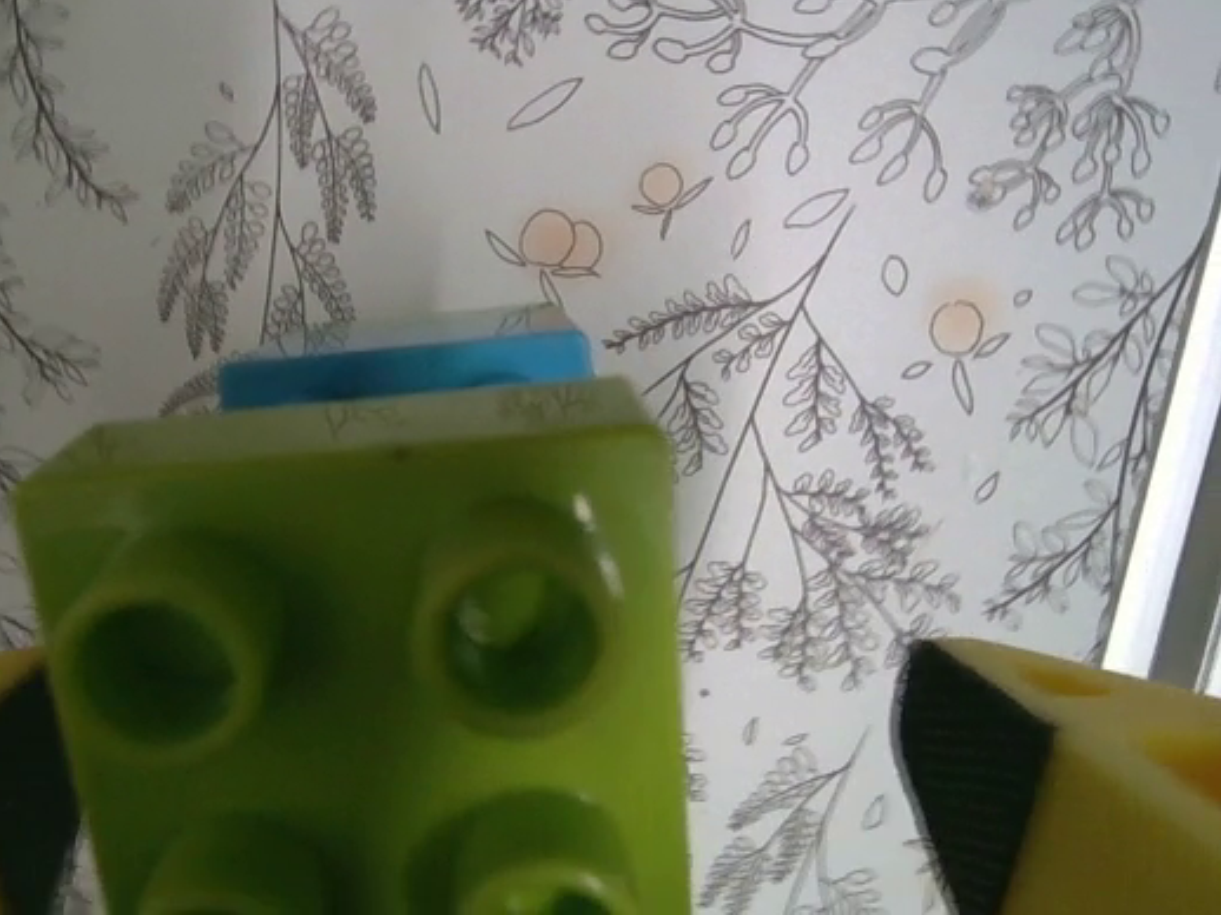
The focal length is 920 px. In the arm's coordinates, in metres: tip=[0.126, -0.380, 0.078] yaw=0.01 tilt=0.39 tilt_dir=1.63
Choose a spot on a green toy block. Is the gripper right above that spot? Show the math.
Green toy block: pixel (361, 637)
Going straight down, the gripper lands at: (494, 686)
Offset right in the picture ≈ -0.009 m
Offset up in the picture ≈ 0.014 m
Picture right, in the arm's axes = (cos(yaw), sin(yaw)) = (cos(0.01), sin(0.01)) = (1.000, 0.010)
Picture up, in the arm's axes = (-sin(yaw), cos(yaw)) = (-0.010, 1.000)
Move = offset right × picture right + offset up × picture up = -0.009 × (1.000, 0.010) + 0.014 × (-0.010, 1.000) = (-0.009, 0.014) m
Target = tip + move = (0.126, -0.380) + (-0.009, 0.014) = (0.117, -0.366) m
Length of the move = √((-0.009)² + 0.014²) = 0.017 m
Lined up (within 0.02 m)? 0.017 < 0.02, so yes
